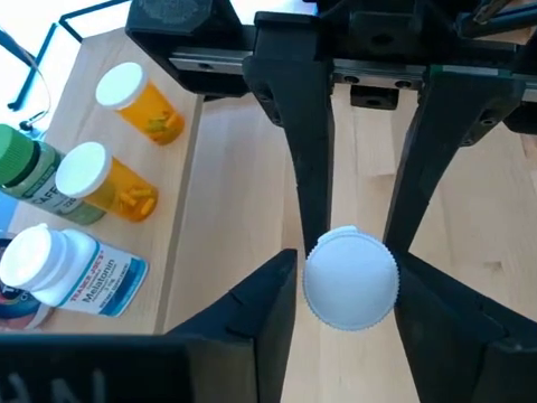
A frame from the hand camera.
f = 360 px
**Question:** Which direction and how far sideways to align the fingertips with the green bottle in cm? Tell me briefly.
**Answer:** Maybe 23 cm to the left.

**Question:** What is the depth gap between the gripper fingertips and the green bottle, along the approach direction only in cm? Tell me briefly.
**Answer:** Close to 15 cm.

